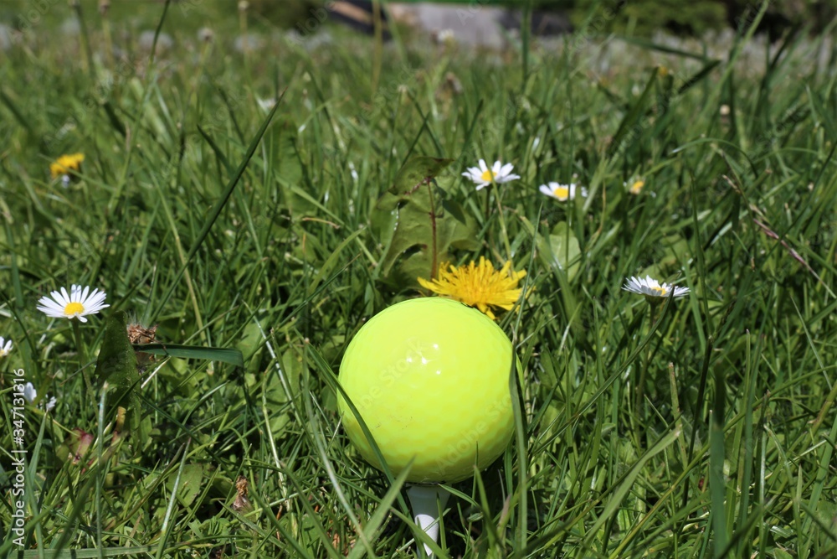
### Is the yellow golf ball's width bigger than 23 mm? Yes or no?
yes

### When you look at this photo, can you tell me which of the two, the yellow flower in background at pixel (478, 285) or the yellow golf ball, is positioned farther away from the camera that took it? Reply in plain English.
The yellow flower in background, by depth.

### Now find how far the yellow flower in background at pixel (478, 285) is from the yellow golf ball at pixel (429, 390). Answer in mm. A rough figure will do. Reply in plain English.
Looks like 58 mm.

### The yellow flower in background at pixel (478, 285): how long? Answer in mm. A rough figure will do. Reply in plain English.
29 mm, roughly.

